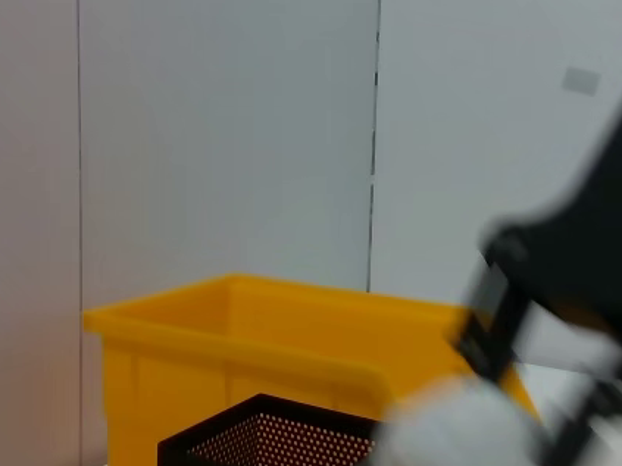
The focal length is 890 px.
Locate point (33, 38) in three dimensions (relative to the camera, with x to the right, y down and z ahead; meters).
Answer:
(-0.156, -0.110, 0.506)

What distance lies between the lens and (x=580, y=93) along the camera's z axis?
0.790 m

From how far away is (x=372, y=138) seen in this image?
88.5 centimetres

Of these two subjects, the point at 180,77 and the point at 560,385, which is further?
the point at 560,385

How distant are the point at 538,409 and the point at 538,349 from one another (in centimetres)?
13.6

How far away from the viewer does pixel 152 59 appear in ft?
1.946

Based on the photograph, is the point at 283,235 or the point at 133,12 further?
the point at 283,235

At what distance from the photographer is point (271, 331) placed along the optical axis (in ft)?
1.894

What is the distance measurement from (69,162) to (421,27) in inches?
16.60

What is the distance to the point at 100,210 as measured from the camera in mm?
568

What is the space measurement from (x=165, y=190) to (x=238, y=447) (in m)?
0.280

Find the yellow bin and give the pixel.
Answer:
[291,349]

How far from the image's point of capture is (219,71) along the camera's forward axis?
2.160ft

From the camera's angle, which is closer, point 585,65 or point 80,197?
point 80,197

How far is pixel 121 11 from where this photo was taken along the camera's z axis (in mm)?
563

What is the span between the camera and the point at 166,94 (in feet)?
2.003

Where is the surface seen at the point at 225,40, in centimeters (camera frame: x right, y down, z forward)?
(-6.3, -14.3, 66.1)

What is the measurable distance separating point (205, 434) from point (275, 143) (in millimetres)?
409
